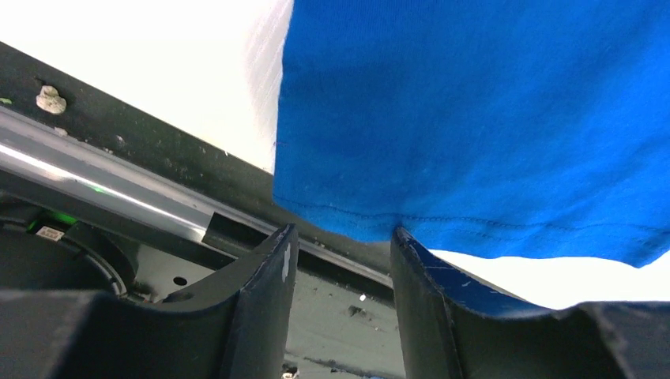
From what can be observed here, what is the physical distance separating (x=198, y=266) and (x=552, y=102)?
0.153 meters

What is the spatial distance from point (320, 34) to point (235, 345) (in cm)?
8.5

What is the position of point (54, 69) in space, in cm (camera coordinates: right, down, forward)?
(-10.4, -4.3, 12.2)

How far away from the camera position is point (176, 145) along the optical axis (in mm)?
142

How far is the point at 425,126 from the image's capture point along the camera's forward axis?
0.119 m

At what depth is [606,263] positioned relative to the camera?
16.8 centimetres

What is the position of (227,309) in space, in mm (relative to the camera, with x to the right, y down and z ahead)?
(-21, 23, 64)

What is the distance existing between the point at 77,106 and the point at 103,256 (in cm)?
6.0

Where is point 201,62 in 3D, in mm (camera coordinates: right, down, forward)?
(-45, -40, 108)

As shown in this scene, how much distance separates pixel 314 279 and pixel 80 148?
11.6cm

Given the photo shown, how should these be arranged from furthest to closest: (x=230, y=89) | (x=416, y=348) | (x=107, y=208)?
1. (x=107, y=208)
2. (x=230, y=89)
3. (x=416, y=348)

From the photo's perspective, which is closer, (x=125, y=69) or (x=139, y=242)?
(x=125, y=69)

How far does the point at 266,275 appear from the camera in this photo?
0.093 m

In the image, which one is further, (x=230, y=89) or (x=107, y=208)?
(x=107, y=208)

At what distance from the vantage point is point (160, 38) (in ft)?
0.339

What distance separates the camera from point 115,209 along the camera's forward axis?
0.465ft

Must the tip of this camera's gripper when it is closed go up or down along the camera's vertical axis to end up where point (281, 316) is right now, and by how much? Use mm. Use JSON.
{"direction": "down", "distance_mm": 24}

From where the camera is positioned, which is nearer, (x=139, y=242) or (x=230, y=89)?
(x=230, y=89)

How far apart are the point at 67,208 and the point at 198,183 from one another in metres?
0.050

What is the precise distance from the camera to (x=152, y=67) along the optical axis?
10.8 cm

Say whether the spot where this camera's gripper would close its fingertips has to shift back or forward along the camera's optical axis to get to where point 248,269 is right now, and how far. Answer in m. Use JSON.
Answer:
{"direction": "back", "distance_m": 0.056}

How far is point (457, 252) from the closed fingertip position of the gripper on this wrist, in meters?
0.056

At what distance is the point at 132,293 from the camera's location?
15.9 cm

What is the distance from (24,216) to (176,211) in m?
0.051

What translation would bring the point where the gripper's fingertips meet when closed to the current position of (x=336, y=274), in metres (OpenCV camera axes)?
(-0.002, 0.023, 0.021)

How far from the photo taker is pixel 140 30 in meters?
0.102

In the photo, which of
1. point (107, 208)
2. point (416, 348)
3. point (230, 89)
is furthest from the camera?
point (107, 208)
